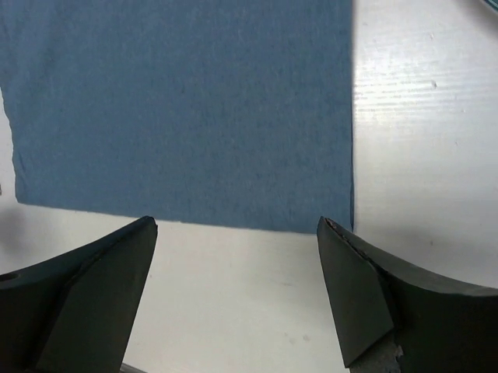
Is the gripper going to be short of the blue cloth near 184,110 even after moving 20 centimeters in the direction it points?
No
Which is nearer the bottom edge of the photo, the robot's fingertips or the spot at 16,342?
The spot at 16,342 is closer to the bottom edge than the robot's fingertips.
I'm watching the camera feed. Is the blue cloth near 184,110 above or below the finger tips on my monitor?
In the photo, the blue cloth near 184,110 is above the finger tips.
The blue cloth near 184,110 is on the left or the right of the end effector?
Left for the blue cloth near 184,110.
